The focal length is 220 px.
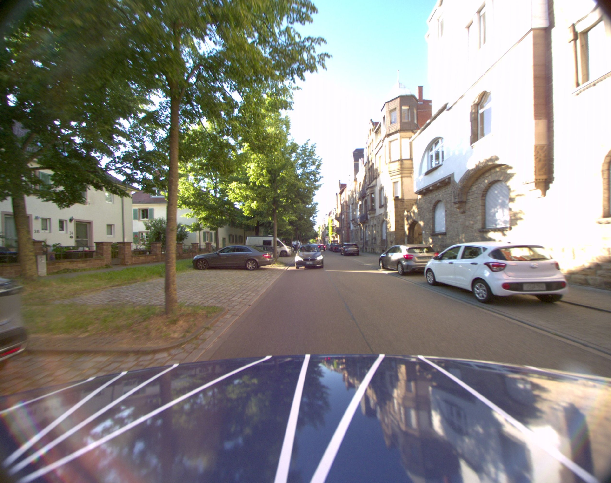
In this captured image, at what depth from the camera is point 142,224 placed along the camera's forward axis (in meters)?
26.6

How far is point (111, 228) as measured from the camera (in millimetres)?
18233

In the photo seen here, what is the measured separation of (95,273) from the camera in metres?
11.7

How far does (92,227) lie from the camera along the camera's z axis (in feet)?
53.9

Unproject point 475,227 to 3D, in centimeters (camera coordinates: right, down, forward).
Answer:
(819, -67, 1044)

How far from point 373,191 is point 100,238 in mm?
26509

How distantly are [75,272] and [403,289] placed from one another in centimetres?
1564

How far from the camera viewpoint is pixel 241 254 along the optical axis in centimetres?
1279

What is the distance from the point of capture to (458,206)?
11120 mm

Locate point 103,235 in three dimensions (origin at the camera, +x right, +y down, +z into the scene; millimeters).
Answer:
(-15646, -462, 17249)

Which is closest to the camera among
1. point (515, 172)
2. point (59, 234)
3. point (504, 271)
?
point (504, 271)

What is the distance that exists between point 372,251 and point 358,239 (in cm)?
934

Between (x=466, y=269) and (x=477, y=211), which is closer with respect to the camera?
(x=466, y=269)

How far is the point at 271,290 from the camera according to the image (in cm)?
816

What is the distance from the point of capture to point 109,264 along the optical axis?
13335 mm

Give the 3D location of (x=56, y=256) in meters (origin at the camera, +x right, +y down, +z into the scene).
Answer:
(-15.03, 0.94, 13.46)

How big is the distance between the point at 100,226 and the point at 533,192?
83.1ft

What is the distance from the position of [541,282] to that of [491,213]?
6262 mm

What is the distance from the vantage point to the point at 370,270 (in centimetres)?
1410

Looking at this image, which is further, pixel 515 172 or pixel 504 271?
pixel 515 172

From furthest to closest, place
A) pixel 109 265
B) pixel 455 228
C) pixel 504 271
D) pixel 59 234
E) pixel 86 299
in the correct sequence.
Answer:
pixel 59 234 → pixel 109 265 → pixel 455 228 → pixel 86 299 → pixel 504 271

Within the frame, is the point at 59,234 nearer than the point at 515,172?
No

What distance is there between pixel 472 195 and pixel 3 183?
53.5 feet
